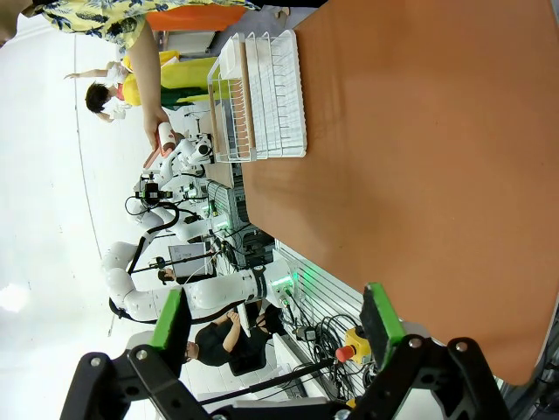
- Find the distance between point (387, 234) and the camera. Use m. Digits only.
= 0.536
- Of point (171, 90) and point (299, 265), which has the smaller depth?
= point (299, 265)
- I need to know: is point (362, 257) over 0.5 meters from the camera? Reply YES or NO.
= YES
- Point (120, 334) is how far from the camera, in m? Digits only.
= 3.611
